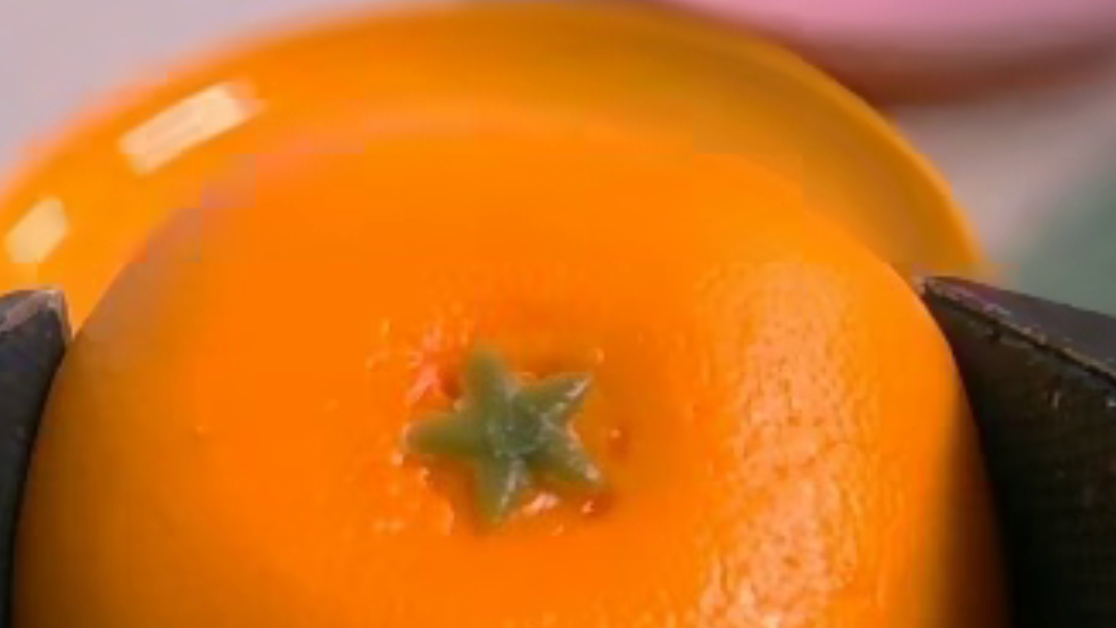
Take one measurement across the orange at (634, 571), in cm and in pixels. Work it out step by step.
Physical size ≈ 5.9 cm
Opposite edges: (22, 571), (991, 571)
Size in the image = 991 - 22 = 969 px
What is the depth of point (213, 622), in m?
0.07
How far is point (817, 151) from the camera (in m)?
0.27
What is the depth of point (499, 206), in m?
0.09
